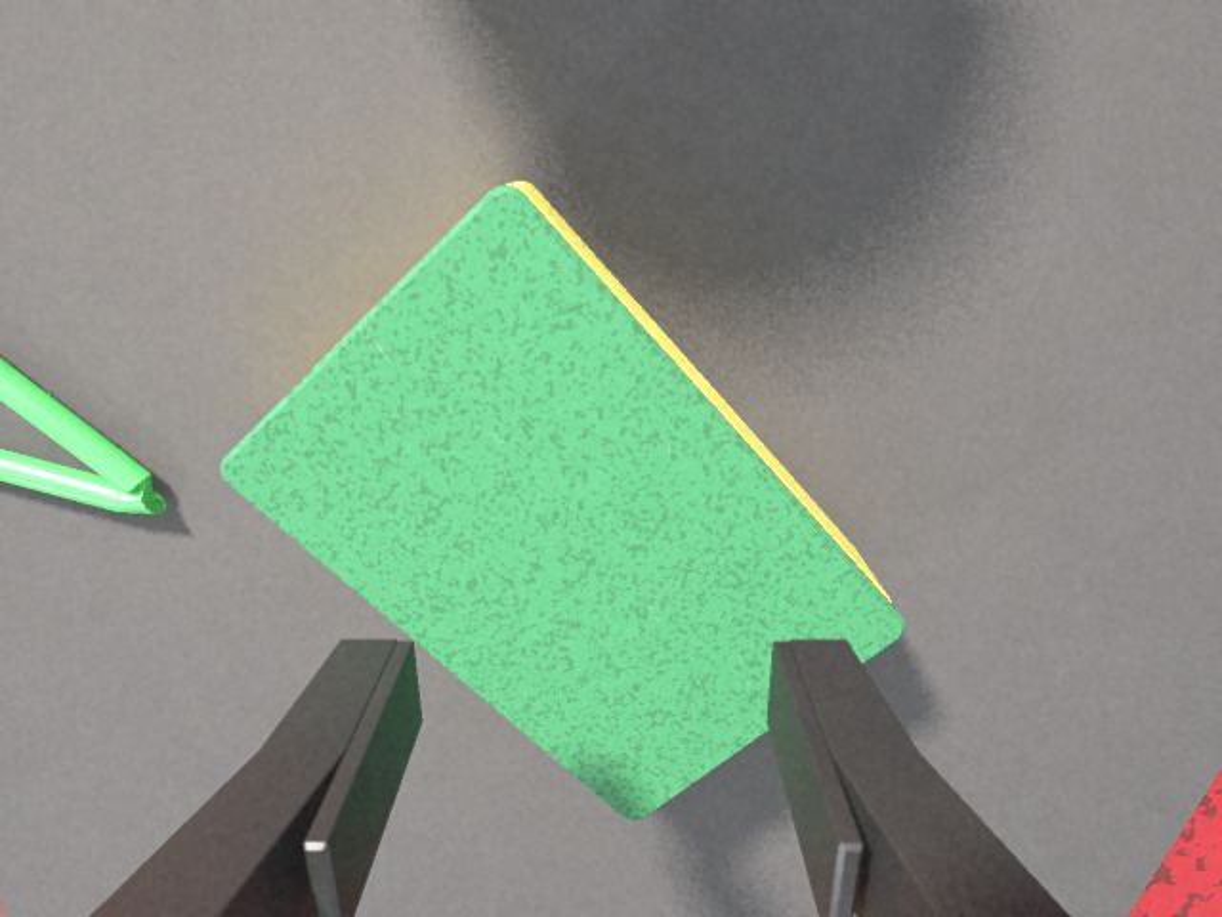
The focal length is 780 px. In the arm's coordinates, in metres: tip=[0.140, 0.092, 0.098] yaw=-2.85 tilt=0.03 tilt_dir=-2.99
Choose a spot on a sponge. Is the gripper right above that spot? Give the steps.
Sponge: pixel (560, 507)
Spot straight below the gripper: (593, 557)
Offset right in the picture ≈ -0.005 m
Offset up in the picture ≈ 0.011 m
Picture right, in the arm's axes = (cos(yaw), sin(yaw)) = (cos(-2.85), sin(-2.85)) = (-0.958, -0.287)
Picture up, in the arm's axes = (-sin(yaw), cos(yaw)) = (0.287, -0.958)
Move = offset right × picture right + offset up × picture up = -0.005 × (-0.958, -0.287) + 0.011 × (0.287, -0.958) = (0.008, -0.009) m
Goal = tip + move = (0.140, 0.092) + (0.008, -0.009) = (0.148, 0.083) m
Length of the move = √(0.008² + (-0.009)²) = 0.012 m
Lined up (within 0.02 m)? 0.012 < 0.02, so yes
